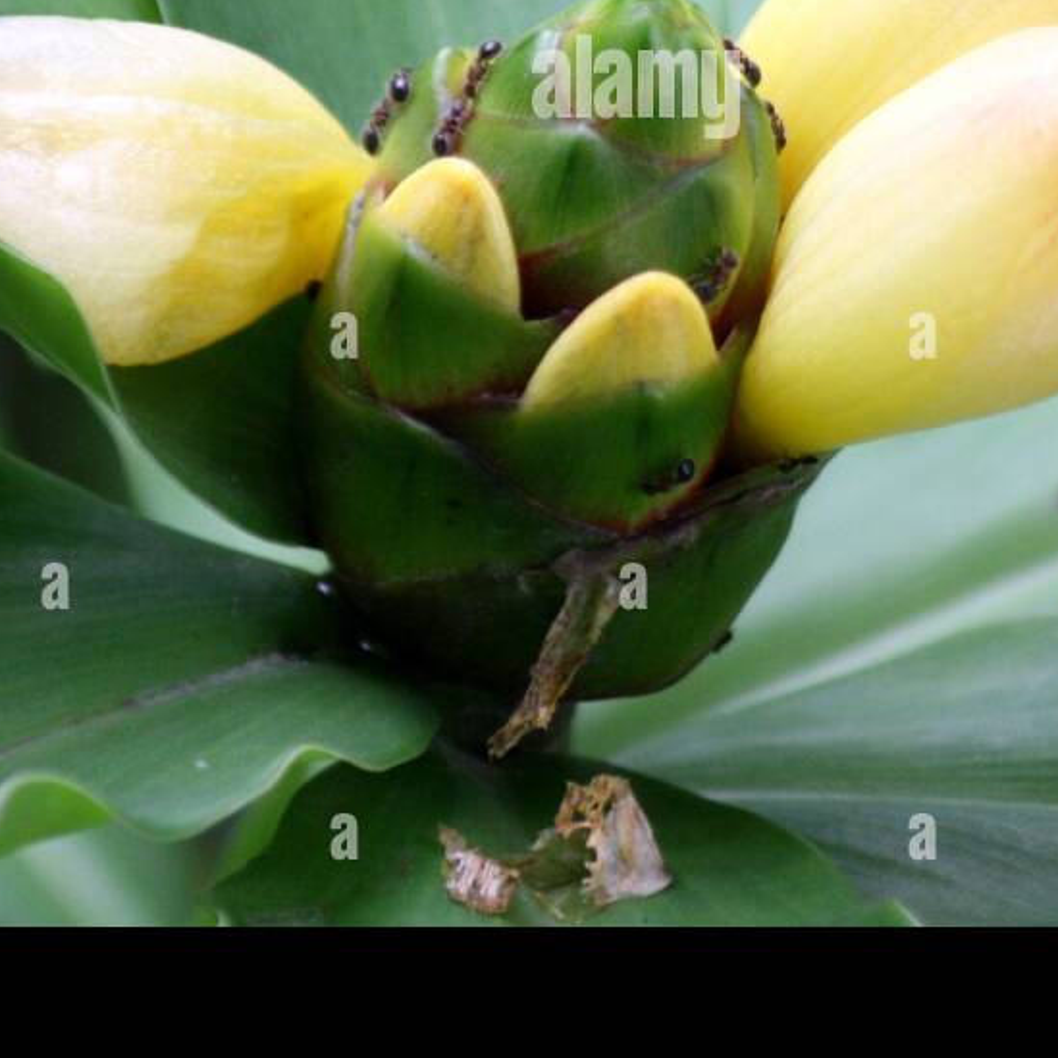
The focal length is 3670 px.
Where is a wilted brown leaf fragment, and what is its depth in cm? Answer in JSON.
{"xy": [567, 856], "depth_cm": 26.3}
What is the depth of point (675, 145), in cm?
25.9
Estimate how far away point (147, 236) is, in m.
0.264
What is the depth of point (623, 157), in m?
0.258
